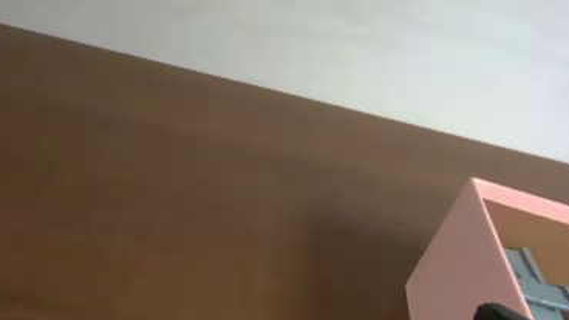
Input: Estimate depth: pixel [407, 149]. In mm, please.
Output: 586 mm
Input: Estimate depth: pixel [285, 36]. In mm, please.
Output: 595 mm
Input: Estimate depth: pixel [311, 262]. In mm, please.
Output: 378 mm
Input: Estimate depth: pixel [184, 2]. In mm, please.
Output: 571 mm
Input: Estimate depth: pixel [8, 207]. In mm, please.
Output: 333 mm
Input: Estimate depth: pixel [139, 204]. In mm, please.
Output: 376 mm
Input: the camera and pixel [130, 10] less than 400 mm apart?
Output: nope
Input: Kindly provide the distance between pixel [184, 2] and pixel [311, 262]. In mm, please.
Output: 350 mm
